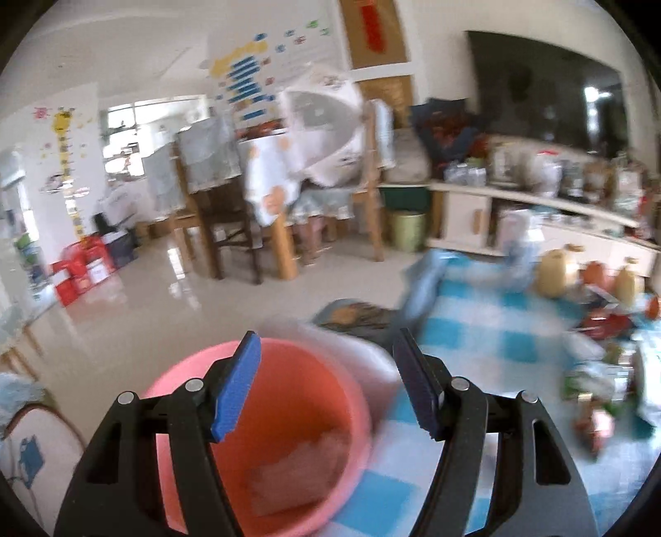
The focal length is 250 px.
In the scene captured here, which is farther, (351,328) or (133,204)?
(133,204)

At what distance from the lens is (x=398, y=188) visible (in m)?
1.396

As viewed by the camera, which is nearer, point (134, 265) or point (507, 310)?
point (507, 310)

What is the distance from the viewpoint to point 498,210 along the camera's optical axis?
1.121 meters

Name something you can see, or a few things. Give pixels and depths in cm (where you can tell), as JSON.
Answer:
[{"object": "pink plastic basin", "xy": [265, 434], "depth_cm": 27.2}, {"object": "cushioned seat", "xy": [355, 318], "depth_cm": 64.5}, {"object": "long sideboard", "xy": [571, 238]}]

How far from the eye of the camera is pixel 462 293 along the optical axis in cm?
37.5

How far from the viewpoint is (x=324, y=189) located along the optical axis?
52.37 inches

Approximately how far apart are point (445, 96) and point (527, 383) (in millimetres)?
1596

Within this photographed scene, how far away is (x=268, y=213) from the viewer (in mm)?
1199

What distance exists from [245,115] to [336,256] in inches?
62.79

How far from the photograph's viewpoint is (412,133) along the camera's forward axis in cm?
129.1

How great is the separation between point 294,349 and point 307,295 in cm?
103.2

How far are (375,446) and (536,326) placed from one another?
0.287 m

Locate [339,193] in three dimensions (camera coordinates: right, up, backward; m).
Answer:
(0.067, 0.404, -1.307)

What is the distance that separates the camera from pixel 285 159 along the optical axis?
43.29 inches

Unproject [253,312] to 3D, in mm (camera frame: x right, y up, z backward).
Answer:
(-362, -209, -1202)

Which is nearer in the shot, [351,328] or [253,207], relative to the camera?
[351,328]

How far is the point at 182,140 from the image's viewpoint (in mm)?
1047
